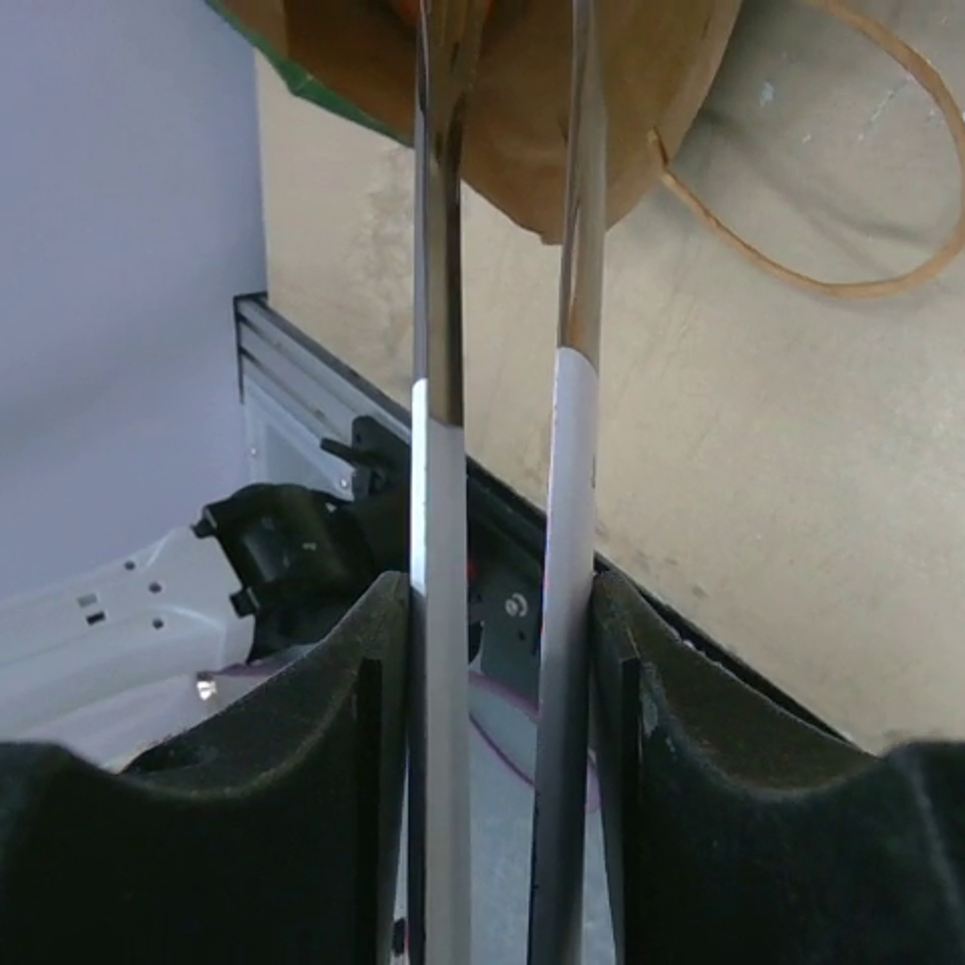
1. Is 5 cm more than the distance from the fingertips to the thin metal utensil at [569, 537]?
yes
